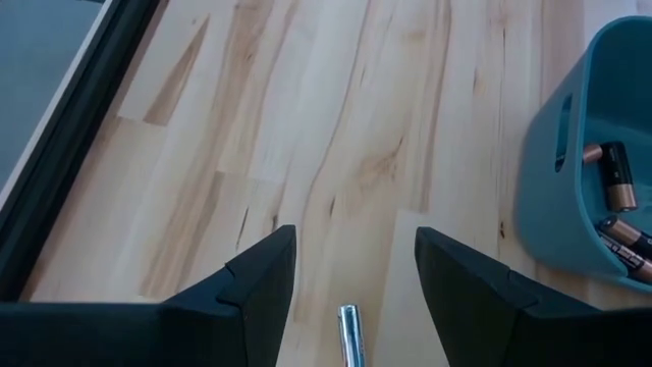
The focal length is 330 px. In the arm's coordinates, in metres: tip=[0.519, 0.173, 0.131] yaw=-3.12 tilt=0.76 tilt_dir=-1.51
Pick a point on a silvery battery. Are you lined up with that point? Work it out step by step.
Silvery battery: at (349, 333)
Spot straight below the gripper: (353, 287)
Error right in the image ≈ -0.003 m
Error up in the image ≈ -0.027 m
Image right, in the arm's axes = (cos(yaw), sin(yaw)) = (cos(-3.12), sin(-3.12)) = (-1.000, -0.022)
Image up, in the arm's axes = (-sin(yaw), cos(yaw)) = (0.022, -1.000)
Move = error right × image right + error up × image up = -0.003 × (-1.000, -0.022) + (-0.027) × (0.022, -1.000) = (0.002, 0.027) m
New position = tip + move = (0.519, 0.173) + (0.002, 0.027) = (0.521, 0.200) m
Length of the move = √(0.002² + 0.027²) = 0.027 m
Lined up (within 0.02 m)? 0.027 ≥ 0.02, so no
